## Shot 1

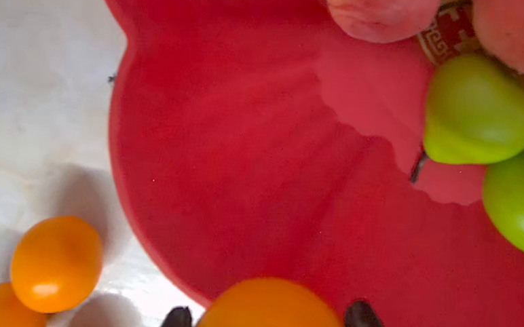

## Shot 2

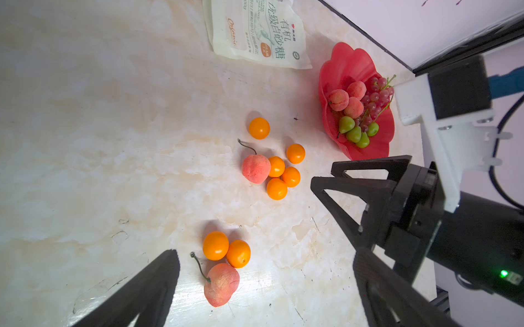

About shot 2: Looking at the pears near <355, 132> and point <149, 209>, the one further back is the pears near <355, 132>.
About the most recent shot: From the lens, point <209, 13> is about 27.0 centimeters away.
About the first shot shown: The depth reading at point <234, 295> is 9.3 centimeters.
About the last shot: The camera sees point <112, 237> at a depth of 20.6 centimeters.
